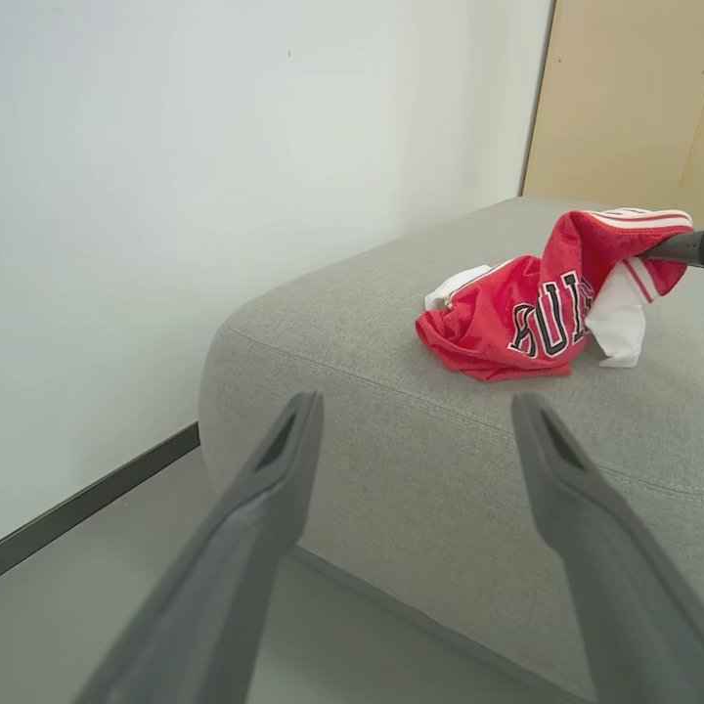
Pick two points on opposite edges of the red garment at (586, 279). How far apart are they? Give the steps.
True size ~ 22.8 cm
Edges: (457, 371), (682, 212)
Size in pixels = sqrt((682 - 457)**2 + (371 - 212)**2) = 276 px
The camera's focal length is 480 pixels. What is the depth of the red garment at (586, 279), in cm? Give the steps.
Depth = focal length * true size / size in pixels = 480 * 22.8 / 276 = 39.7 cm
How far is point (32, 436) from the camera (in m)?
0.563
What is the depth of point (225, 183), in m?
0.696
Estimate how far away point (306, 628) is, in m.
0.546
